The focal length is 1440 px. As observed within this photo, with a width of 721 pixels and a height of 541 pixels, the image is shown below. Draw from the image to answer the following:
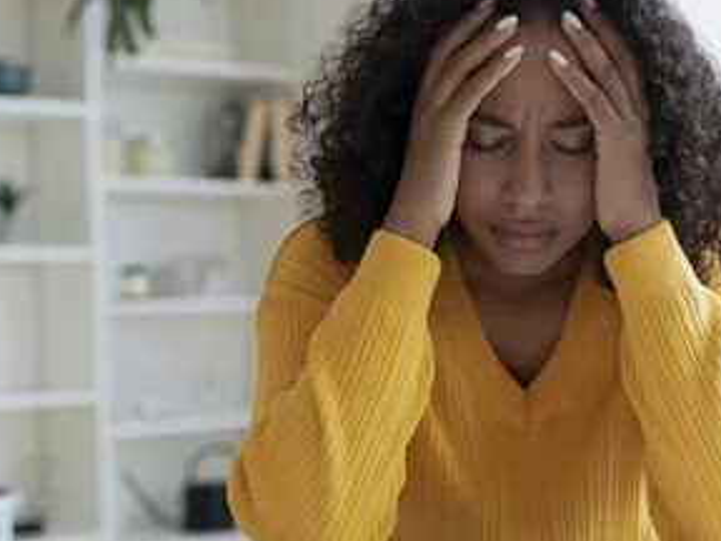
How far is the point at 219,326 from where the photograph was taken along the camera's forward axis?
370 cm

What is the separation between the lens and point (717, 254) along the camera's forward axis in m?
1.55

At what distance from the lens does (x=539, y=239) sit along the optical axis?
148cm

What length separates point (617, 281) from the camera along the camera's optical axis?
1424 millimetres

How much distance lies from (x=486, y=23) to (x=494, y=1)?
0.03 metres

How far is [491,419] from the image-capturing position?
151cm

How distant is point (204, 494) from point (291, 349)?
2029 mm

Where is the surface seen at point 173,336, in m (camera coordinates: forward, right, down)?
(3.65, -0.46, 0.17)

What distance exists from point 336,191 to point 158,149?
1877 mm

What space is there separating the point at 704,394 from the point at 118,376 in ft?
7.99

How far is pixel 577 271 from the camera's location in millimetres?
1621

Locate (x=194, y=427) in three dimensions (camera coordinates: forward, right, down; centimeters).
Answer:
(339, -38, 36)

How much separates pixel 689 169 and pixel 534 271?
0.20m

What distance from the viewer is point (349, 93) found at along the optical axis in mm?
1662

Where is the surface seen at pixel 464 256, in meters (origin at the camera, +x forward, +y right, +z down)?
(1.64, 0.12, -0.02)

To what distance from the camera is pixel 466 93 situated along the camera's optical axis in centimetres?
146

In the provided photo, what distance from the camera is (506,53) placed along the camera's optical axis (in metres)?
1.45

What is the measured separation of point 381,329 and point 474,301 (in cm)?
23

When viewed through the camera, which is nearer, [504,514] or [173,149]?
[504,514]

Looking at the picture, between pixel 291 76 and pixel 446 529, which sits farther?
pixel 291 76
